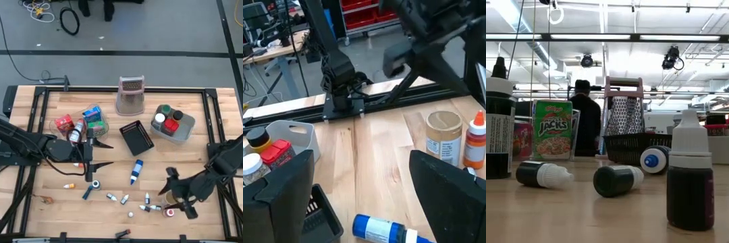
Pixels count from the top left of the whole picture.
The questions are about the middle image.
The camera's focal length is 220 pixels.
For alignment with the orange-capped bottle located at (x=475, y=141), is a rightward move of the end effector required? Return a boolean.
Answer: true
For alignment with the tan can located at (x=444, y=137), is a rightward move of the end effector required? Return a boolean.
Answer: true
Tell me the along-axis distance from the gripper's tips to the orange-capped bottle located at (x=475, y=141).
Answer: 0.246 m
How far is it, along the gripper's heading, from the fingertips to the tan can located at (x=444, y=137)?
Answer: 0.236 m
